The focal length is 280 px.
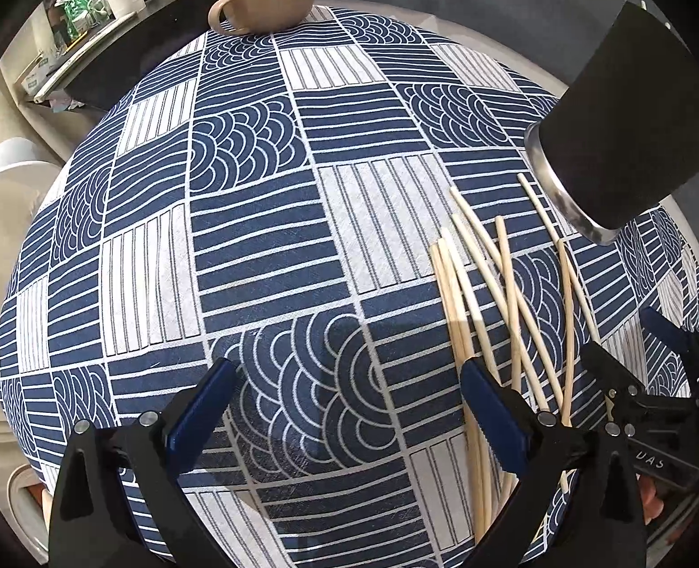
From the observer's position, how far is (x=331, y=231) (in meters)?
0.132

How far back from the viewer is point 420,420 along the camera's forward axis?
0.112m

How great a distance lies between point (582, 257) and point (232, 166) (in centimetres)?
23.4

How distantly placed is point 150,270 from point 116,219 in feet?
0.182

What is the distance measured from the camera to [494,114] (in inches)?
6.63

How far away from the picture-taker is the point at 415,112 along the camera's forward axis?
160mm

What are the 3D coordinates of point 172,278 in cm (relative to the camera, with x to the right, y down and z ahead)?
(-9.0, -0.3, 12.1)

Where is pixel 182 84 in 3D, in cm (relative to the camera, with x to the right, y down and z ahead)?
(-14.7, -17.6, 16.3)

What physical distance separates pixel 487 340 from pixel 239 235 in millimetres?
132

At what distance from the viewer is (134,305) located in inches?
4.57

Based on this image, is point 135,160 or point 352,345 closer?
point 352,345

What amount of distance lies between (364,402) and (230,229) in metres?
0.105

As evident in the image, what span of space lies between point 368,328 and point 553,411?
0.397 ft

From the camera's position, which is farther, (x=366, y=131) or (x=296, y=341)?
(x=366, y=131)

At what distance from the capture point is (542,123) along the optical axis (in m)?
0.149

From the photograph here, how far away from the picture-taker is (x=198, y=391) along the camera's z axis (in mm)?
80

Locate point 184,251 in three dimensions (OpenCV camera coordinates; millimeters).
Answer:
(-86, -17, 125)

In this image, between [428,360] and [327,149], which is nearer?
[428,360]

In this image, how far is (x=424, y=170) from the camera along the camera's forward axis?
14.6cm

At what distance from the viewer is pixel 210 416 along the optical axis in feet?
0.265

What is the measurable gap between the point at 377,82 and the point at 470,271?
0.501 feet
